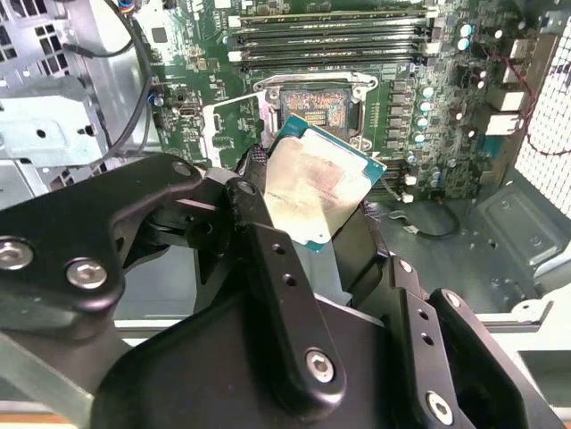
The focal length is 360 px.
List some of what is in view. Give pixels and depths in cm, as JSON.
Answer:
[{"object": "cpu cover", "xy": [234, 125], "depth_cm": 31.6}]

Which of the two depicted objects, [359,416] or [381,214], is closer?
[359,416]

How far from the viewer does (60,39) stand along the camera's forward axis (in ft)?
0.928

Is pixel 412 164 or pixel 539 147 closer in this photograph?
pixel 539 147

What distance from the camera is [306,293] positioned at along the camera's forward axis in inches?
3.02

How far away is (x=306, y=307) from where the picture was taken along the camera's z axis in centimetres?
7.3

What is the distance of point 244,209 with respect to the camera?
0.100m

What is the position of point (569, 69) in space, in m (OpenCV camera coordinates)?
(0.187, -0.094, 0.229)

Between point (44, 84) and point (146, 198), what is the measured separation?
0.228 meters

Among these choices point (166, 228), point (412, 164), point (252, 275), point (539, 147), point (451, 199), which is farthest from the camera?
point (451, 199)

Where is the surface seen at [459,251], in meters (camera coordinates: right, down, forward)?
(0.149, 0.033, 0.298)

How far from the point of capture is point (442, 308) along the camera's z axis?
0.107 m

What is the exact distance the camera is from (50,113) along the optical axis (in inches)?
8.96

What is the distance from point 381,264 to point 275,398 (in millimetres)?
74

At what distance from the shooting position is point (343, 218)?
153 millimetres

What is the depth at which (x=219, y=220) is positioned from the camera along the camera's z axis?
0.348 feet

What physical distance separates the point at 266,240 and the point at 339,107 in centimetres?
23.9

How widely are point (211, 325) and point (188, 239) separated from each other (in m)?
0.042
